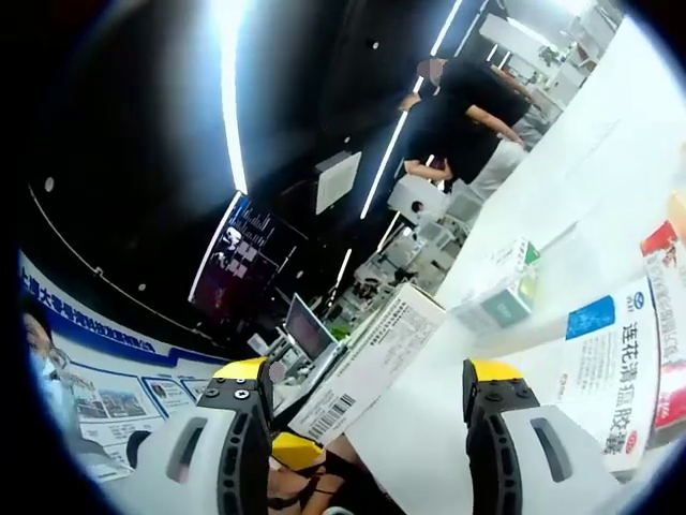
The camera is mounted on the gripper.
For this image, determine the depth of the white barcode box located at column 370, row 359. 11.8 centimetres
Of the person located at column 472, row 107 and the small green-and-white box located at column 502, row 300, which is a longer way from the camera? The person
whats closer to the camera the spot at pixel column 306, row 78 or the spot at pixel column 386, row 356 The spot at pixel column 386, row 356
